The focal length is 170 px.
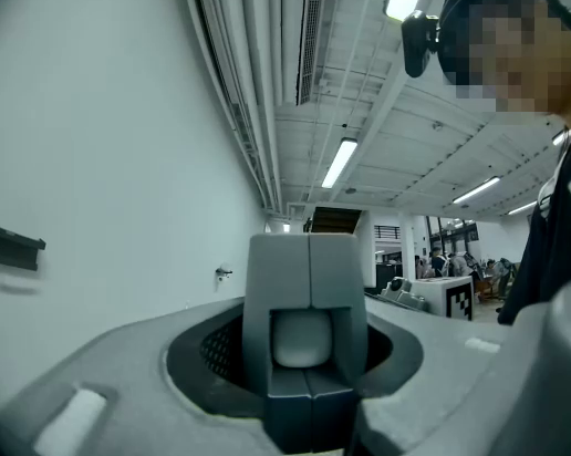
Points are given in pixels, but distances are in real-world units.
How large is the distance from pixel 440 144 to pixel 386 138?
2.965ft

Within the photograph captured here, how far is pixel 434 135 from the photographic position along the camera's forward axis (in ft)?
5.215

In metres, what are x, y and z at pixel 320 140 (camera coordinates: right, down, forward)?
(0.480, -1.229, 2.110)

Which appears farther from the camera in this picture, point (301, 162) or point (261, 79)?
point (301, 162)

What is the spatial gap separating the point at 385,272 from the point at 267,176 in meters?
3.487

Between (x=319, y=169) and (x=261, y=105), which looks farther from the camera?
(x=319, y=169)

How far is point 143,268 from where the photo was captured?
2.541ft

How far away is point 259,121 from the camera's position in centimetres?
152.8

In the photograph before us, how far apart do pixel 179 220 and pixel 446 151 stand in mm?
3507

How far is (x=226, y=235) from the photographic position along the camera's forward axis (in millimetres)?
2022

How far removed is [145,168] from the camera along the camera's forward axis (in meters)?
0.725

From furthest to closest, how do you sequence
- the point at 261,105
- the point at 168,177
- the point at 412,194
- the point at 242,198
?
1. the point at 412,194
2. the point at 242,198
3. the point at 261,105
4. the point at 168,177

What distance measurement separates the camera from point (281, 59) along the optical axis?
3.172 ft

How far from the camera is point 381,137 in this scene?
1880 mm

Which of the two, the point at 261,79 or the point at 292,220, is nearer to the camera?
the point at 261,79

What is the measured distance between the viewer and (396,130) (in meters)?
1.690

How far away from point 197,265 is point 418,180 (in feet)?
12.770

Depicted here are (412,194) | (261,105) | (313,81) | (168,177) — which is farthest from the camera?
(412,194)

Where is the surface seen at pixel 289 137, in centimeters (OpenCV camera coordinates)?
(4.4, -125.6, 212.9)

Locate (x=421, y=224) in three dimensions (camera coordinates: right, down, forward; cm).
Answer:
(397.7, -4.9, 406.1)

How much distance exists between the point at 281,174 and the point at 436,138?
8.653 feet

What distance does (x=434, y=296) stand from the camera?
5.02 inches

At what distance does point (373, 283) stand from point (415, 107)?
137.36 inches
